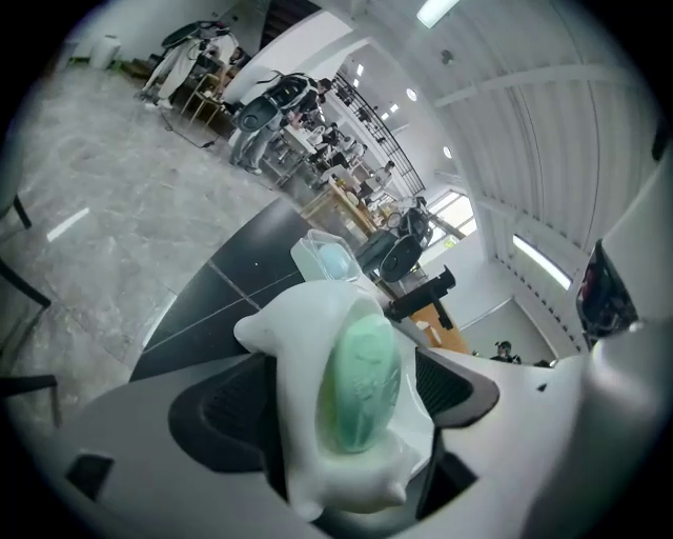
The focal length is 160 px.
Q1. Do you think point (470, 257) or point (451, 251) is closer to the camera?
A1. Point (470, 257).

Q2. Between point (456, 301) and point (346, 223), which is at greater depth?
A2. Point (456, 301).

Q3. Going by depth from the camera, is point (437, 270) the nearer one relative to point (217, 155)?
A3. No.

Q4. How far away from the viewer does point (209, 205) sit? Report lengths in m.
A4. ~1.05 m.

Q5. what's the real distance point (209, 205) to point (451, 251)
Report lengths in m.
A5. ~5.39 m.

